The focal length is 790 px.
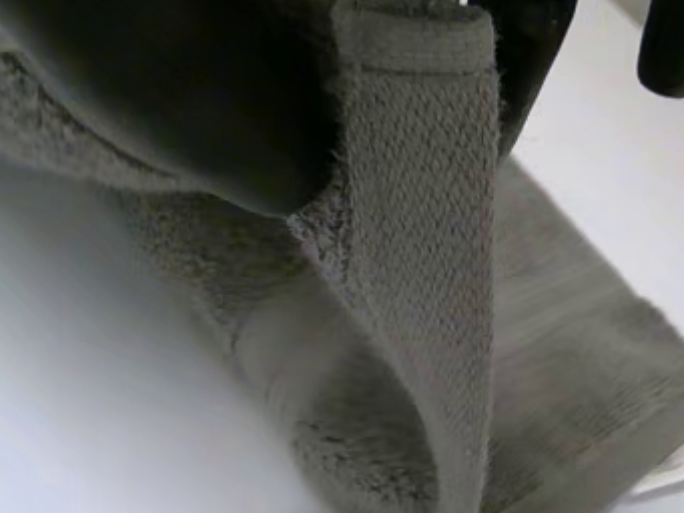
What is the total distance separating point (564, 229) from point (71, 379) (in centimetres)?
25.6

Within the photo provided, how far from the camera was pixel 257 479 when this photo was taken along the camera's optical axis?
0.251 meters

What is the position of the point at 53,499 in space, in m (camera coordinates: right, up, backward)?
(-0.081, -0.069, -0.231)

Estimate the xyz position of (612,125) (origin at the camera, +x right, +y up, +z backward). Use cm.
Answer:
(18.5, 9.0, -52.8)

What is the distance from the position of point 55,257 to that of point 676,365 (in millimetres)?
267

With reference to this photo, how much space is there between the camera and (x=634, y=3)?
0.703 m

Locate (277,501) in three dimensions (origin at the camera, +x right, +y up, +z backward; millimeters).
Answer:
(-20, -77, -248)

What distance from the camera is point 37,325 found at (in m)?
0.268

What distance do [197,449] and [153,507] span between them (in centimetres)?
2.3

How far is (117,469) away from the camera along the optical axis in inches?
9.52

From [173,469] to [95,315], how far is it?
6.3 centimetres

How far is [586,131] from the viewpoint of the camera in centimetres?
50.8

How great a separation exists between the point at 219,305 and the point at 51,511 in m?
0.084

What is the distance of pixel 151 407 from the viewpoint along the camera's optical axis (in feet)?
0.850

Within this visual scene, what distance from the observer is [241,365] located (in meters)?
0.271

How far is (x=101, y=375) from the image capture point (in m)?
0.262

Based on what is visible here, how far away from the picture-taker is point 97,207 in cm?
30.9

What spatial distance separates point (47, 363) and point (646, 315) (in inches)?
10.51
